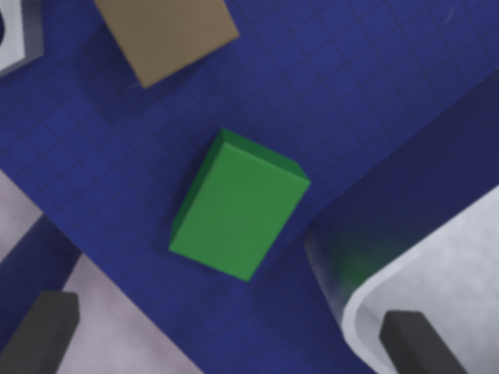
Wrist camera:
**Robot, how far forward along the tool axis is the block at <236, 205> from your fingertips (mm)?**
That'd be 65mm.

